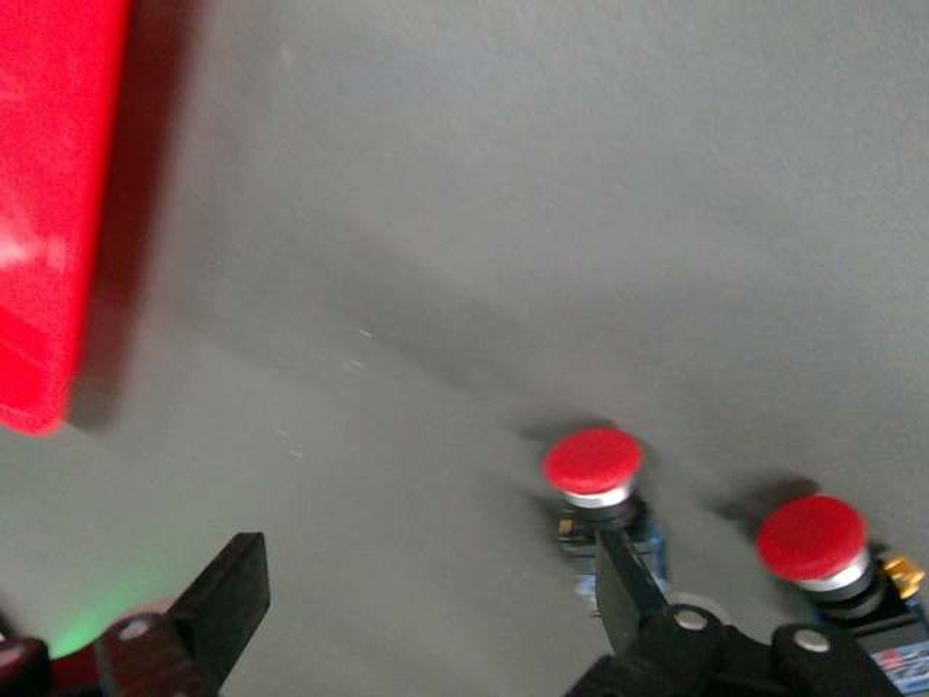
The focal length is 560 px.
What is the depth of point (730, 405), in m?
0.224
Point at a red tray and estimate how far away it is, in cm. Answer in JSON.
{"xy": [60, 44], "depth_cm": 24.9}
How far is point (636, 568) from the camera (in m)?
0.127
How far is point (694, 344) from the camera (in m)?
0.220
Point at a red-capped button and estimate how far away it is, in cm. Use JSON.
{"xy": [815, 536], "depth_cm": 20.9}
